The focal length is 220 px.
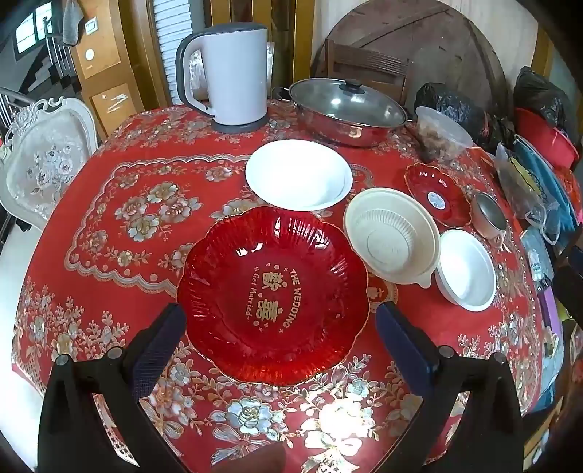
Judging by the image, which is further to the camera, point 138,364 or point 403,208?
point 403,208

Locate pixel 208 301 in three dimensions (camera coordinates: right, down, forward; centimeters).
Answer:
(-8.3, 7.2, 24.1)

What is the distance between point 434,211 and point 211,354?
0.417m

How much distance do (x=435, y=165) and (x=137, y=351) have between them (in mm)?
599

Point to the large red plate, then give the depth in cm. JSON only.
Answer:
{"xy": [273, 295], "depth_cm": 26.4}

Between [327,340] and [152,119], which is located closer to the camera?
[327,340]

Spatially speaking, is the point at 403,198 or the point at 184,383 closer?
the point at 184,383

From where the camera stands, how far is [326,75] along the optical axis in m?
0.729

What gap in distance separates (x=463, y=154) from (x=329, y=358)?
2.270 feet

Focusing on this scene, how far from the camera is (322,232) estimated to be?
0.870ft

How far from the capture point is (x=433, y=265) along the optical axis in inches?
9.23

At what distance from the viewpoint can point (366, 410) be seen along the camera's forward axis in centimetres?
18.8

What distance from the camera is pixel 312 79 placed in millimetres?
456

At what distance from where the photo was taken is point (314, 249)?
0.900ft

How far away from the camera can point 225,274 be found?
267mm

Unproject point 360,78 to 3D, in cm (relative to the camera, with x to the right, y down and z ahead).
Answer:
(34.5, -69.1, 74.3)

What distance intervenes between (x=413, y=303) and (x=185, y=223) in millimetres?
349

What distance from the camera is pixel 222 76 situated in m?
0.341
